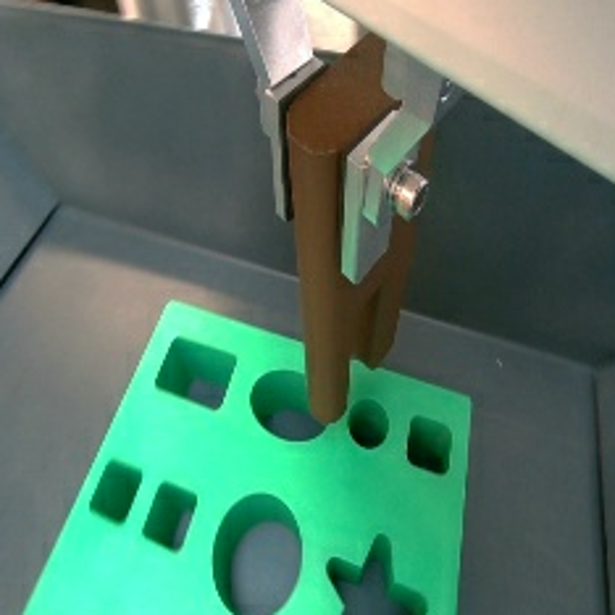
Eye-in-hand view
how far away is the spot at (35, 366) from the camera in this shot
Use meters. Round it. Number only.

0.36

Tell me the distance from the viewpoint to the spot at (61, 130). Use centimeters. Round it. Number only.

38

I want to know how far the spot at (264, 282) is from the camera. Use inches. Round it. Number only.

15

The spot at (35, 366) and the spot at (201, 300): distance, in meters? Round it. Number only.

0.15

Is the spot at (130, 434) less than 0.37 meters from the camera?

yes

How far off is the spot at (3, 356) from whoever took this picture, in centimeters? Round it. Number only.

36

